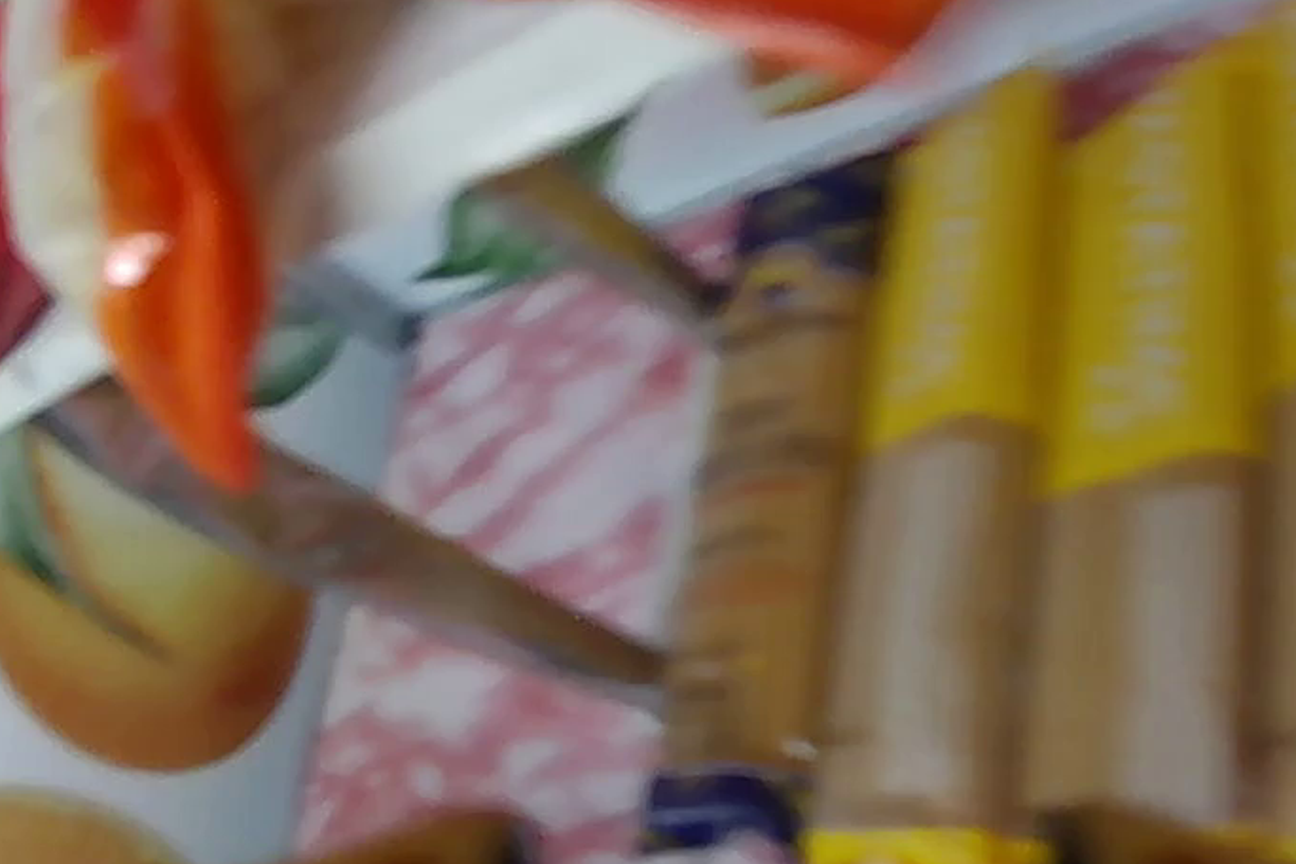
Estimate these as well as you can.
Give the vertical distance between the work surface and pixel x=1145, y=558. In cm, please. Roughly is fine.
10 centimetres
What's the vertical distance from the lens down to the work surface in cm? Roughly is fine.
40 centimetres
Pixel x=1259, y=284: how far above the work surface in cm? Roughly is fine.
9 centimetres
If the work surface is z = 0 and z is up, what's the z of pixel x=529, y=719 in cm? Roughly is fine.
0 centimetres
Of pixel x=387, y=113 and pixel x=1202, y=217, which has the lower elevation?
pixel x=1202, y=217
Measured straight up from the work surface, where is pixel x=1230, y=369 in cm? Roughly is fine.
10 centimetres
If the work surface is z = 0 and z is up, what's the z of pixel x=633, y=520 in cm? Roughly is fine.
0 centimetres
